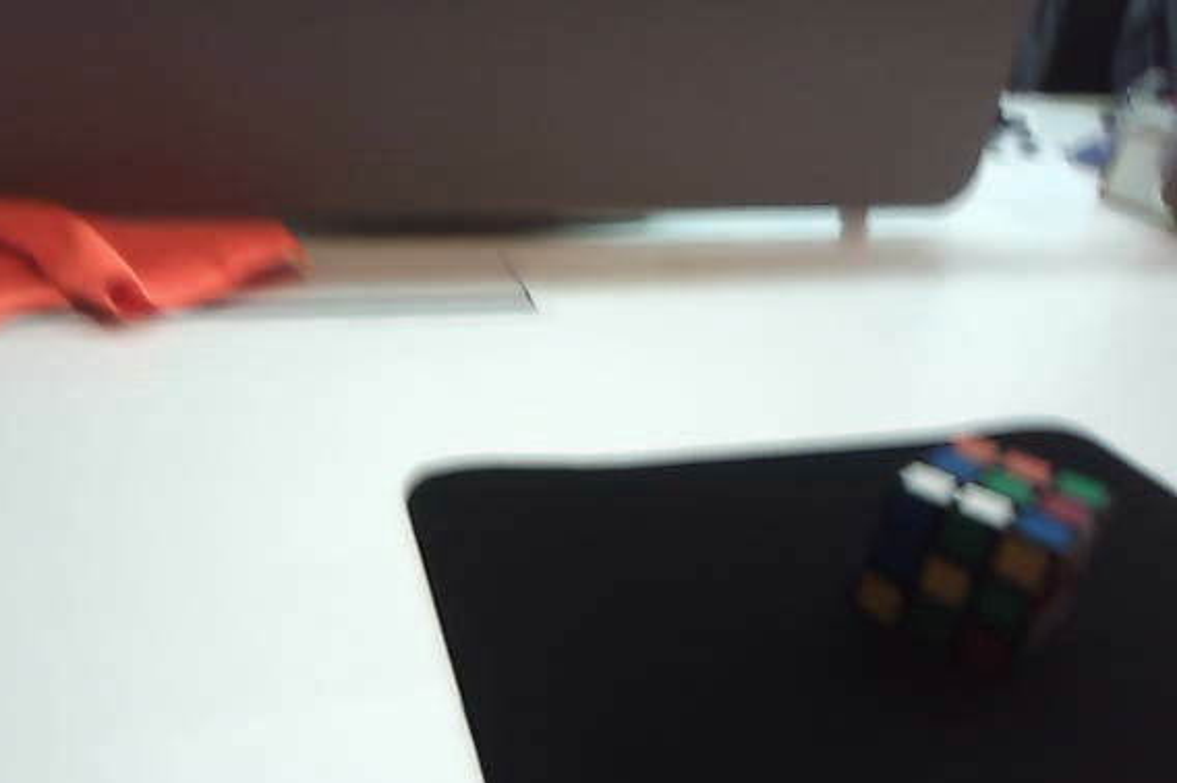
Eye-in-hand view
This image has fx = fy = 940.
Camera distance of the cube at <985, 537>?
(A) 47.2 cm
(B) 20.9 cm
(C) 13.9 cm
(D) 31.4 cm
(D)
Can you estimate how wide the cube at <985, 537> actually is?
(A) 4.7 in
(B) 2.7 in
(B)
